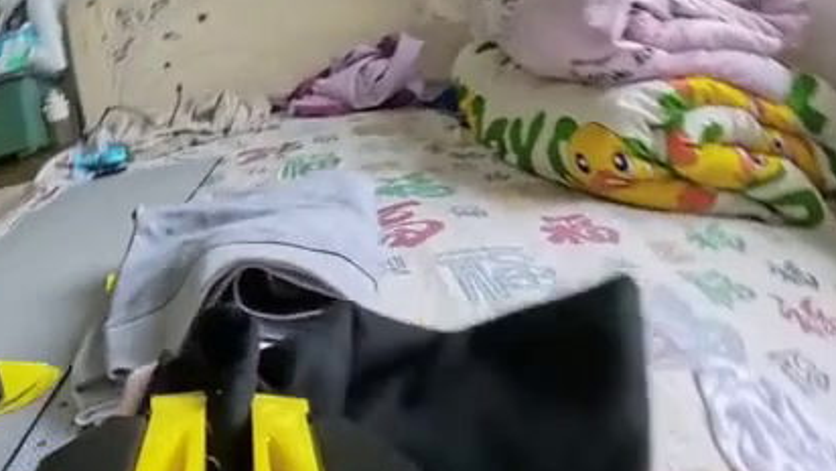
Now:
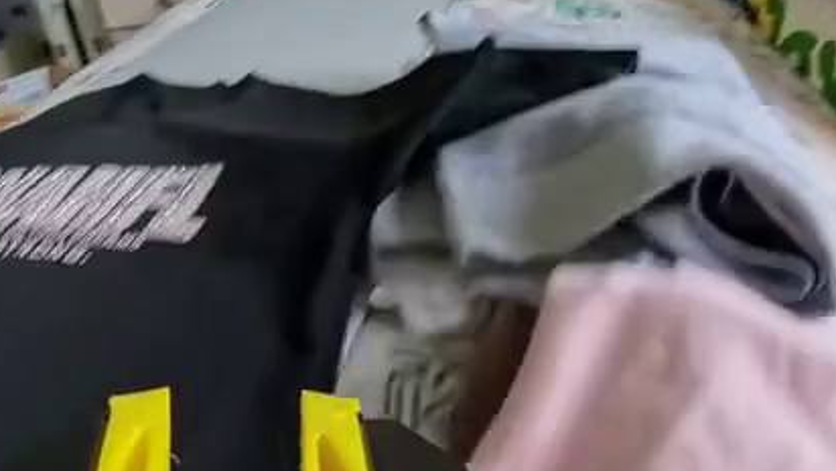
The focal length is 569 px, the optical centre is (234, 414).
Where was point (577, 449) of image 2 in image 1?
hidden
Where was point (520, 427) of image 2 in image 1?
hidden
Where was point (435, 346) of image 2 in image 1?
hidden
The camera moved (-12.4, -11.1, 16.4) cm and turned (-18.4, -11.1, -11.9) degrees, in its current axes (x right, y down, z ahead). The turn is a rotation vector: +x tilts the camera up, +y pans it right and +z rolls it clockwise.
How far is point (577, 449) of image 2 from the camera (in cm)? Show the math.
In image 1: hidden, so can't triangulate
Estimated depth: about 21.0 cm
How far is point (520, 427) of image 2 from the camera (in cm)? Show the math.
In image 1: hidden, so can't triangulate
Estimated depth: about 22.9 cm
